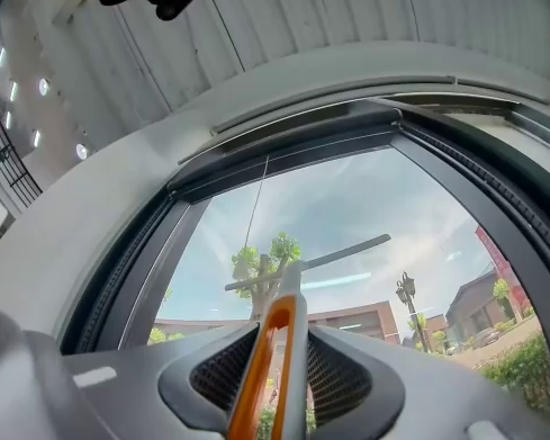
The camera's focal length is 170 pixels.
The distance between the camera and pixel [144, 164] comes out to 56.0 centimeters.
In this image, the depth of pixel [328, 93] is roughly 92.8 centimeters.
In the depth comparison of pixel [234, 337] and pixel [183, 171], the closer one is pixel [234, 337].
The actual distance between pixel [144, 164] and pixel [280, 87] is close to 92.3 centimeters.
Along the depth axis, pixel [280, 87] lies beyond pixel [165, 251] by 47.8 centimeters.
